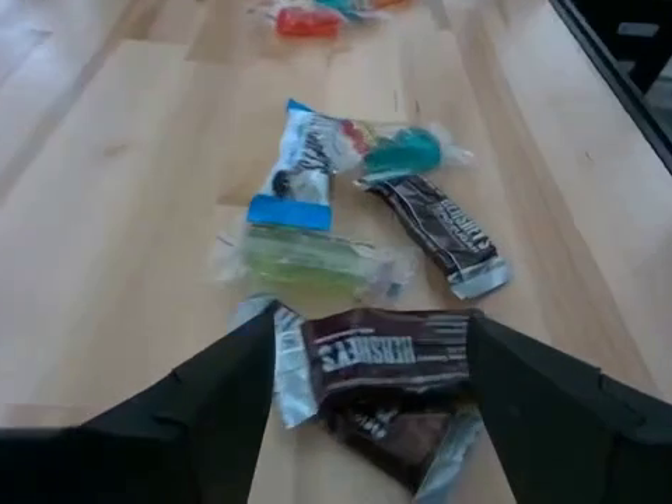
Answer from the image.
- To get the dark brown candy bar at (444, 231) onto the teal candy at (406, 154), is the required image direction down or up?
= up
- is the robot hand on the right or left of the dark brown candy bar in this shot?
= left
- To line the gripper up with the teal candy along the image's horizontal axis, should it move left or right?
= right
